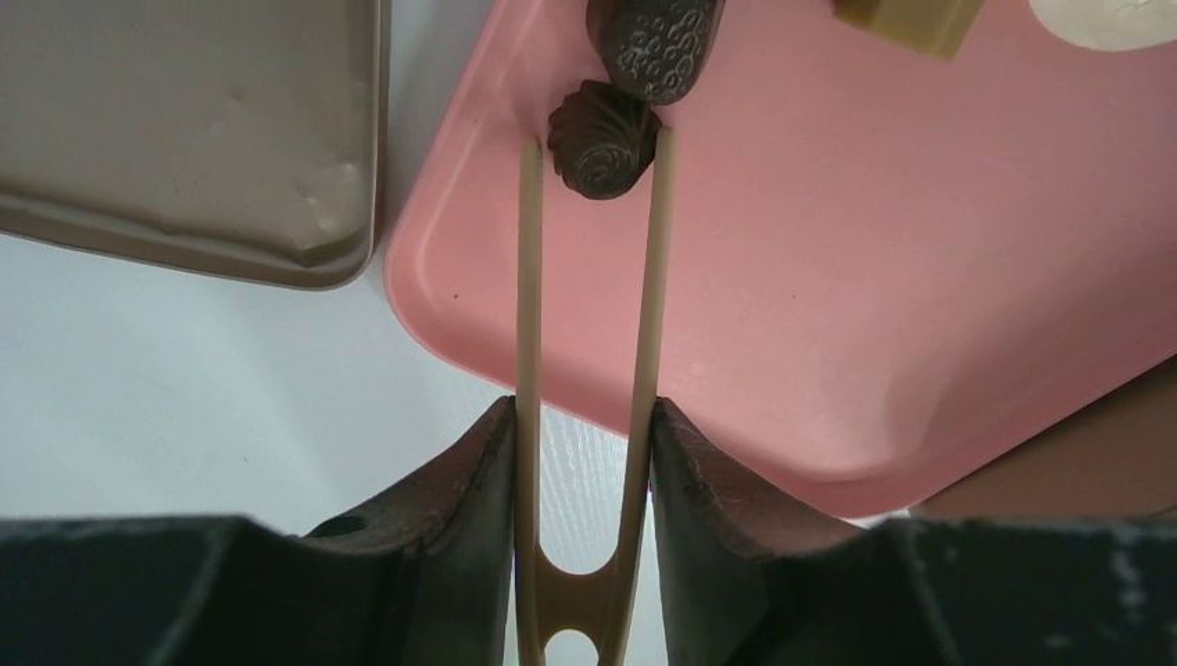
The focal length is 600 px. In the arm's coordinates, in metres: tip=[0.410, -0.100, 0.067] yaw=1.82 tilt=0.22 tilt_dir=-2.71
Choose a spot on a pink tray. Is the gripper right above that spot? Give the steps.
Pink tray: pixel (925, 260)
Spot straight below the gripper: (592, 288)
Error right in the picture ≈ 0.100 m
Error up in the picture ≈ 0.014 m
Picture right, in the arm's axes = (cos(yaw), sin(yaw)) = (cos(1.82), sin(1.82)) = (-0.247, 0.969)
Picture up, in the arm's axes = (-sin(yaw), cos(yaw)) = (-0.969, -0.247)
Move = error right × picture right + error up × picture up = 0.100 × (-0.247, 0.969) + 0.014 × (-0.969, -0.247) = (-0.038, 0.093) m
Goal = tip + move = (0.410, -0.100) + (-0.038, 0.093) = (0.372, -0.007) m
Length of the move = √((-0.038)² + 0.093²) = 0.100 m
Lined up (within 0.02 m)? 0.100 ≥ 0.02, so no
